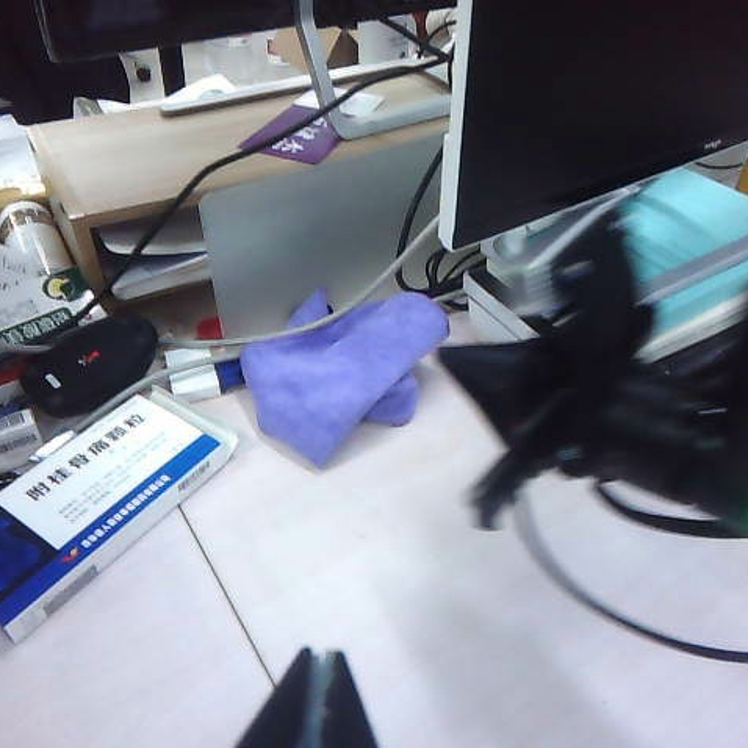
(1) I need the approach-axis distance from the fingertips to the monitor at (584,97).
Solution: 428 millimeters.
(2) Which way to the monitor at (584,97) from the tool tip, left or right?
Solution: Right.
